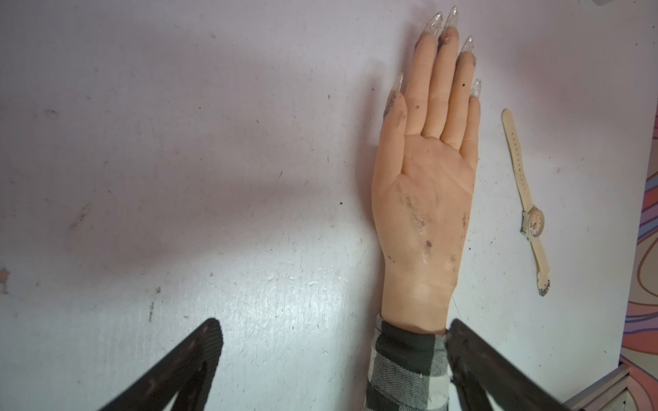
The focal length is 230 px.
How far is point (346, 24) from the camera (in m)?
0.151
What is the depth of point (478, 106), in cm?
18.4
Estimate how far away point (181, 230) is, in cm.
12.4
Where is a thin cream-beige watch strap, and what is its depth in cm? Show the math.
Location: (508, 122)
Edges: (505, 109), (528, 211)
Apparent span = √((528 − 505)² + (211 − 109)²) = 105 px
True span ≈ 11.3 cm
Depth = focal length × true span / apparent span = 230 × 11.3 / 105 = 24.8 cm
